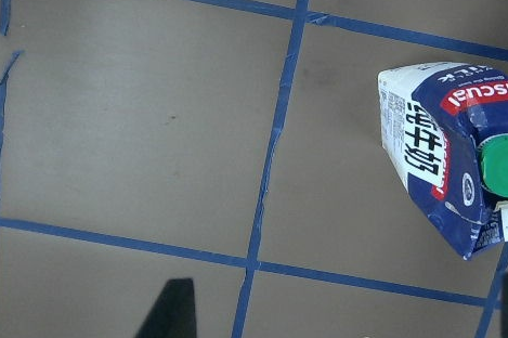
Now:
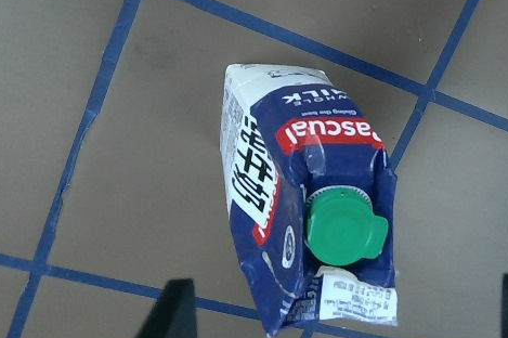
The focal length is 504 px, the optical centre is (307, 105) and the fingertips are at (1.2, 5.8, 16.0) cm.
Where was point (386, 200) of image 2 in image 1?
out of view
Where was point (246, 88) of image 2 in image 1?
[402, 82]
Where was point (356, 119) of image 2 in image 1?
[506, 82]
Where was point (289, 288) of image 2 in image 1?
[475, 218]
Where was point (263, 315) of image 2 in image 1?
[457, 245]
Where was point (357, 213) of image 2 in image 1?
out of view
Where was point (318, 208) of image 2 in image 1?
[488, 152]
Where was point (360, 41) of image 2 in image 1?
[491, 31]
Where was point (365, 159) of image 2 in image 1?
out of view
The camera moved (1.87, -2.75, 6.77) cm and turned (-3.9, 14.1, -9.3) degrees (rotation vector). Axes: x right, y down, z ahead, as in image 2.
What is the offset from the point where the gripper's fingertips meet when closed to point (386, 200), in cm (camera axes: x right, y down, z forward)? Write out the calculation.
Same point in image 1: out of view, so can't triangulate
Estimated depth ≈ 21.9 cm
Right of the camera = (x - centre x) × depth / focal length = (386 - 307) × 21.9 / 504 = 3.4 cm
Down from the camera = (y - centre y) × depth / focal length = (200 - 105) × 21.9 / 504 = 4.1 cm
From the fingertips = (right, down, depth) - fingertips = (3.4, 4.1, 21.9) - (1.2, 5.8, 16.0) = (2.2, -1.7, 5.9) cm
Between the fingers? no
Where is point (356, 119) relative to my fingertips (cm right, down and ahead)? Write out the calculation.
Same point in image 1: (506, 82)
Lens distortion: small
Corrected for the turn = (506, 82) rotated by (3.9, -14.1, 9.3) degrees = (377, 71)
Parallax in y = 71 - 119 = -48 px
Pixels from centre = 71 - 105 = -34 px
Depth = (focal length × move down - pixels from centre × move ahead) / parallax = (504 × (-2.75) - (-34) × 6.77) / (-48) = (-1386 - (-230.18)) / (-48) = -1155.82 / (-48) = 24.1 cm
Right of the camera = (x - centre x) × depth / focal length = (356 - 307) × 24.1 / 504 = 2.3 cm
Down from the camera = (y - centre y) × depth / focal length = (119 - 105) × 24.1 / 504 = 0.7 cm
From the fingertips = (right, down, depth) - fingertips = (2.3, 0.7, 24.1) - (1.2, 5.8, 16.0) = (1.1, -5.1, 8.1) cm
Between the fingers? no
